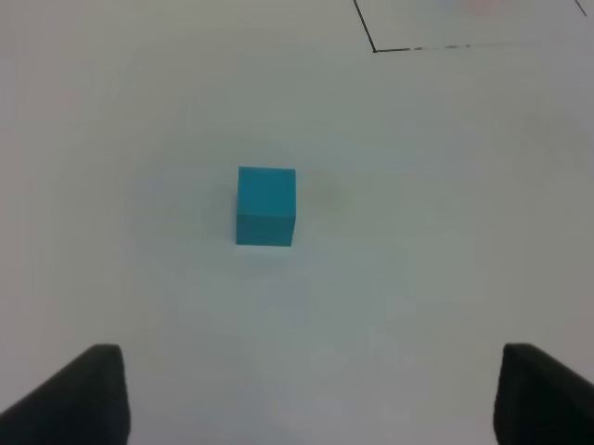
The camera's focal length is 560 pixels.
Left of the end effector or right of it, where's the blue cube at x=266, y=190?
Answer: left
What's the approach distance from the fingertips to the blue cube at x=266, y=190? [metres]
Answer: around 0.249 m
